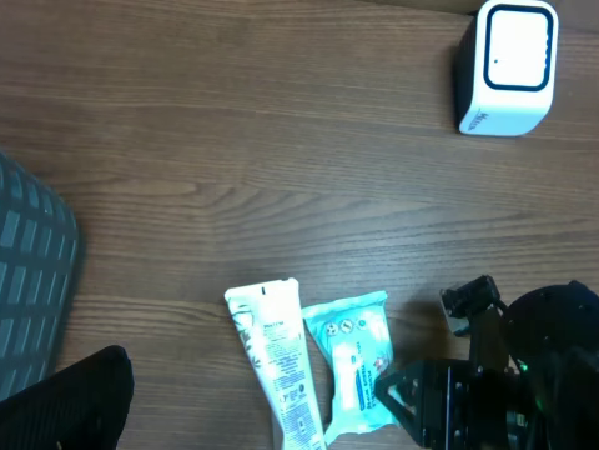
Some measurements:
(1) Estimate the camera's range to the tube located at (262, 304). Answer in a sentence.
Solution: Seen from the camera, the tube located at (262, 304) lies at a depth of 38.3 centimetres.
(2) How far ahead of the fingertips, along the approach axis, is the teal packet? Answer in a sentence.
Solution: In the pointing direction, the distance still to close between the jaws and the teal packet is 24.0 centimetres.
(3) How much more forward travel do the fingers need to be level with the grey plastic basket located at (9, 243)? Answer in a sentence.
Solution: The forward distance from the fingertips along the gripper's pointing direction to the grey plastic basket is 16.3 centimetres.
(4) How far is the tube located at (262, 304) displaced sideways from the gripper fingers? Answer in a sentence.
Solution: The side offset from the fingertips to the tube located at (262, 304) works out to 7.1 centimetres to the left.
(5) teleop check: sideways distance from claw to the grey plastic basket? Answer in a sentence.
Solution: Measured sideways from the fingers, the position of the grey plastic basket is 21.8 centimetres to the left.
